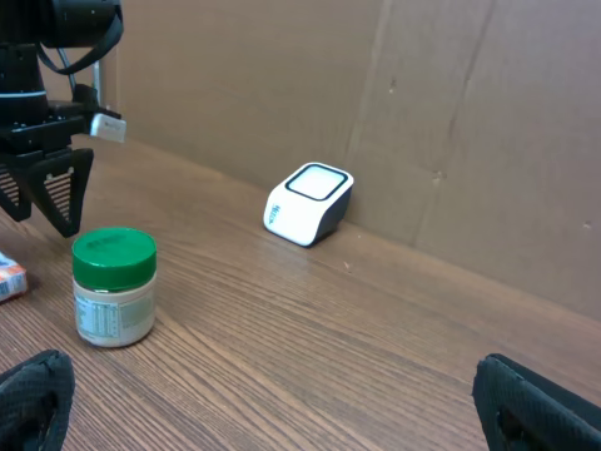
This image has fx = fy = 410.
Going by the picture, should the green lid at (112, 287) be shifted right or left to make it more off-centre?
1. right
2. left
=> 2
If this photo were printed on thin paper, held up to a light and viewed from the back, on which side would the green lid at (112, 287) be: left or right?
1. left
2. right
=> 2
